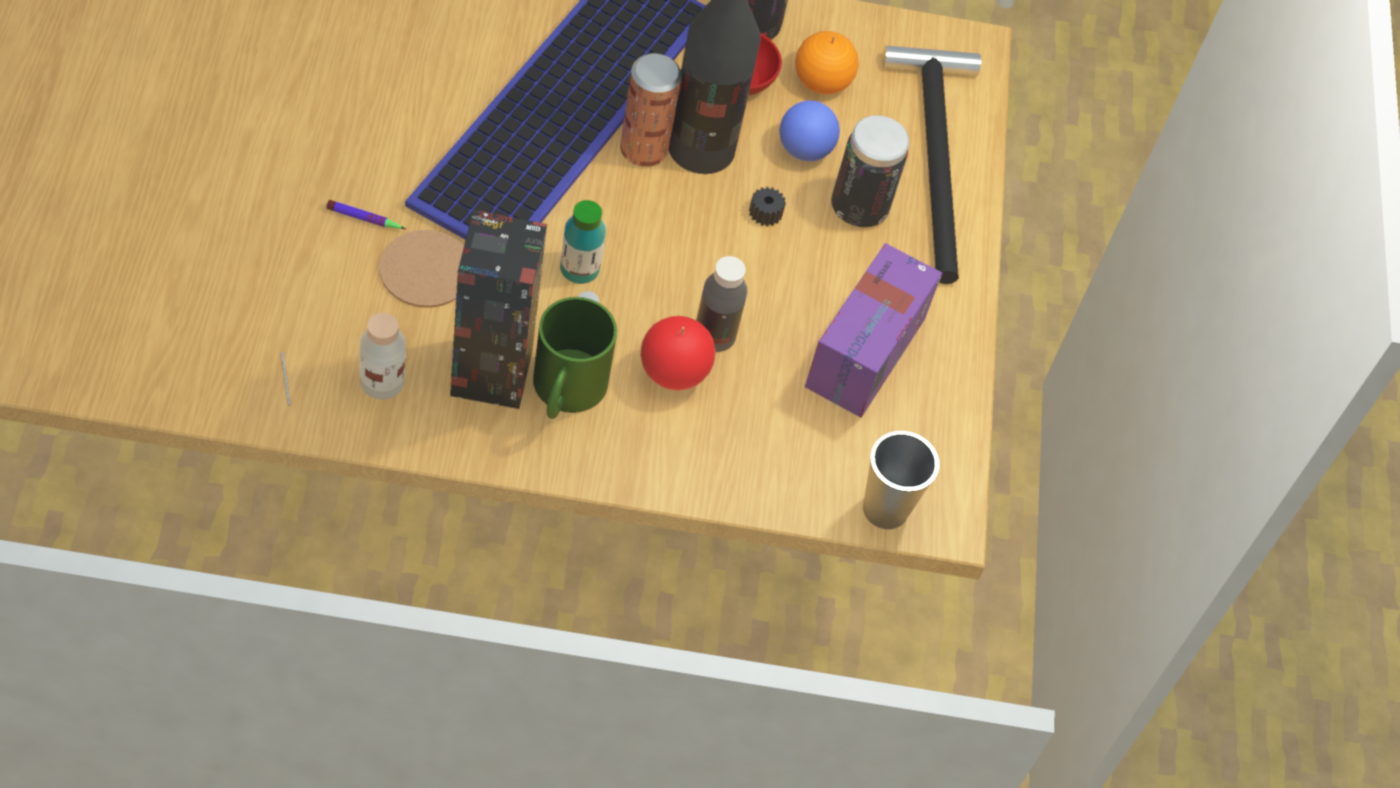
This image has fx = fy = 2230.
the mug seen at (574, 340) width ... 0.07 metres
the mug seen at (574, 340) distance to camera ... 2.28 metres
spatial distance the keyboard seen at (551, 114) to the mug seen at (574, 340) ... 0.30 metres
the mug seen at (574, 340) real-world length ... 0.12 metres
